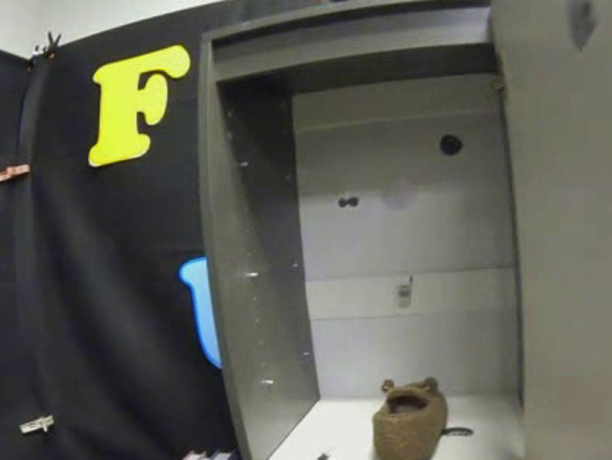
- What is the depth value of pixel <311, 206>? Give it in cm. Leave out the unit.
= 84.7
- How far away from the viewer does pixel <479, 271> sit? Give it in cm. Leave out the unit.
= 74.4
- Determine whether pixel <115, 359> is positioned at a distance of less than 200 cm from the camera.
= Yes
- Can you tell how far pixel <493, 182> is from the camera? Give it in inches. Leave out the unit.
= 29.5
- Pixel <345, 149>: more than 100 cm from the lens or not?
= No
